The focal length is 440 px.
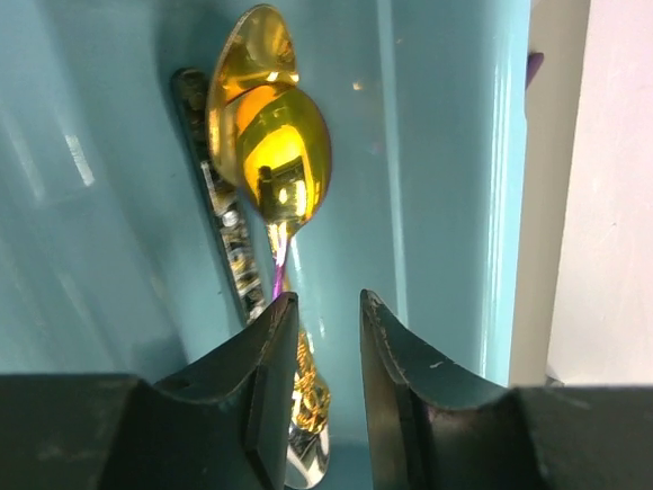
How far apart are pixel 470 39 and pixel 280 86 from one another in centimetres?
6.4

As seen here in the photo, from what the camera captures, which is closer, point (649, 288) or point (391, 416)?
point (391, 416)

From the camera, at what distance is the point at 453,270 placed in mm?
178

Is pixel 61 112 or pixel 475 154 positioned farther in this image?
pixel 475 154

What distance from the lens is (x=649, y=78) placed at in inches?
15.98

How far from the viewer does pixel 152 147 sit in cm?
15.1

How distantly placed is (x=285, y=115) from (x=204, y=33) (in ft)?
0.130

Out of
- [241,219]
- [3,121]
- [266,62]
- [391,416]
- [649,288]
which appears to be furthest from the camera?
[649,288]

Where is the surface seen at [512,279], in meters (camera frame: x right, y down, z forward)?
(0.076, 0.014, 0.179)

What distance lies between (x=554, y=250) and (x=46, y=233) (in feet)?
1.524

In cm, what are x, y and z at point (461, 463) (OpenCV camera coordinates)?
(1.4, 2.2, 4.5)

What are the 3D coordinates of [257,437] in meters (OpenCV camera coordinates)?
(-0.011, 0.032, 0.072)

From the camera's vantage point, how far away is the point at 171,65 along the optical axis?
148 millimetres

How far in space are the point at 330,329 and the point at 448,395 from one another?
19.4 cm

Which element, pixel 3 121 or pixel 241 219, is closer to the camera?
pixel 3 121

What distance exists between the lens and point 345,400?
0.252 m

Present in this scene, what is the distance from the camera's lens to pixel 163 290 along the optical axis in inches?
6.56

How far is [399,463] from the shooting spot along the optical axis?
63mm

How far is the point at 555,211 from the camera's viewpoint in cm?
43.8

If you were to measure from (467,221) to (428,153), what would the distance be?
29mm

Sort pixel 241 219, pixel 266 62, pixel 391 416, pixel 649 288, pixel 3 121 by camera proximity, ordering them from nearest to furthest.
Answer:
1. pixel 391 416
2. pixel 3 121
3. pixel 266 62
4. pixel 241 219
5. pixel 649 288

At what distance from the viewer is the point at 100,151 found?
0.138 meters

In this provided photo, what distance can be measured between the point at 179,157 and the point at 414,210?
93 millimetres
